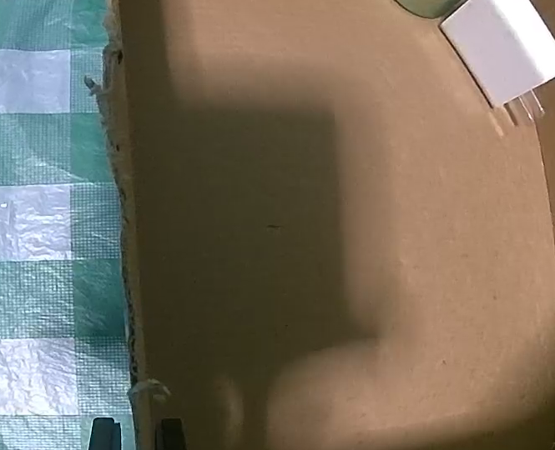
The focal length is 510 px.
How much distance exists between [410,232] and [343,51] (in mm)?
85

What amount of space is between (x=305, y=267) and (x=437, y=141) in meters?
0.092

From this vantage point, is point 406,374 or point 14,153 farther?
point 406,374

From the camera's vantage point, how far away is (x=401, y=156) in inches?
8.86

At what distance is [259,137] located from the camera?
20.6 centimetres

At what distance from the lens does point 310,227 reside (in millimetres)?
206

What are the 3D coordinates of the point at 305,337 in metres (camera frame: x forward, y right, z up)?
(0.198, 0.012, -0.044)

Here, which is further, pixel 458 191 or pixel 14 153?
pixel 458 191

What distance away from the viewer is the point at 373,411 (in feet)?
0.666

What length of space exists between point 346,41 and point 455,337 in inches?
5.51

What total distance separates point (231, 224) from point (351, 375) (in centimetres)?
7.8

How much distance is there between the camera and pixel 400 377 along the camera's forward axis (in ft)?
0.685

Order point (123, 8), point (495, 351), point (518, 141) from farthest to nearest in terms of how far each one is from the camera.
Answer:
point (518, 141), point (495, 351), point (123, 8)

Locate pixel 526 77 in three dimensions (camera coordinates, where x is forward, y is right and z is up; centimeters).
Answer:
(21.7, 12.2, 7.1)

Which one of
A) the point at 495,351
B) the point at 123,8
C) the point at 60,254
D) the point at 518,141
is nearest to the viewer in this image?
the point at 60,254

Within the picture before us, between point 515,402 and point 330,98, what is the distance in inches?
6.62

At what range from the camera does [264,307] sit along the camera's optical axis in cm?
19.5

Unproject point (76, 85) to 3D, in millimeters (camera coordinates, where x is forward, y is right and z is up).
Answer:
(188, -77, 58)

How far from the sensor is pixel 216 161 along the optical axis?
0.199 meters

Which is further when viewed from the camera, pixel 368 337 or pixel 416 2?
pixel 416 2

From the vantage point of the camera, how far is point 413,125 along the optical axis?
23.0cm

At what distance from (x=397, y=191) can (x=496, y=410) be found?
0.375ft

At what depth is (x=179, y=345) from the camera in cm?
18.3
